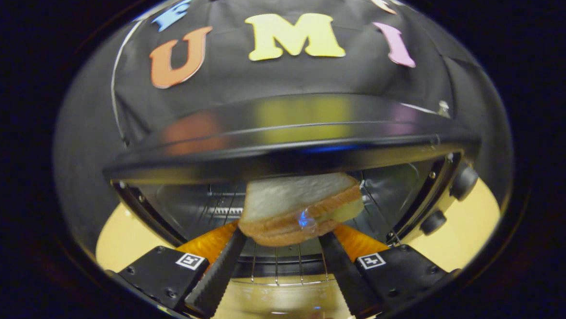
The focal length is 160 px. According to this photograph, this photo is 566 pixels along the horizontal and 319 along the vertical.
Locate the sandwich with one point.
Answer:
(299, 210)

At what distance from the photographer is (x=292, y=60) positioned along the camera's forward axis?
0.462 metres

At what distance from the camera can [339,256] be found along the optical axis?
81mm

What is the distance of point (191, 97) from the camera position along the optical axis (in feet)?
1.620

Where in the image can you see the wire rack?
(280, 265)

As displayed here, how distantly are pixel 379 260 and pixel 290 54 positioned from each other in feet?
2.104

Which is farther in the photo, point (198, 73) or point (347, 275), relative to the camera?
point (198, 73)

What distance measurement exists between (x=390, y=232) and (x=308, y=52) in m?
0.637

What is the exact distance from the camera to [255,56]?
1.488ft

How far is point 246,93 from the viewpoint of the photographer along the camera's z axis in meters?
0.505

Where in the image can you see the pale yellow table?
(473,222)

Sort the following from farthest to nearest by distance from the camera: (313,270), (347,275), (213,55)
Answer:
1. (213,55)
2. (313,270)
3. (347,275)

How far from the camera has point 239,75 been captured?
47.8cm

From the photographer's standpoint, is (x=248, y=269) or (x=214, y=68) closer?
(x=248, y=269)

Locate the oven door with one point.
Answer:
(275,304)

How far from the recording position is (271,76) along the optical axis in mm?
485

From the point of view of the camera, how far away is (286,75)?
48.5cm

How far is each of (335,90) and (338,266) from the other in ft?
1.921

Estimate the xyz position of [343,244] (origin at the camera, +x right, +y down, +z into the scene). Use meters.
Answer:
(0.046, 0.073, 0.096)

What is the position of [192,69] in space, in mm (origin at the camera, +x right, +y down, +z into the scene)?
(-356, -414, 450)

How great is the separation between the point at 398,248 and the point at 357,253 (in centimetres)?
3.0

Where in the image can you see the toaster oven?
(290, 144)
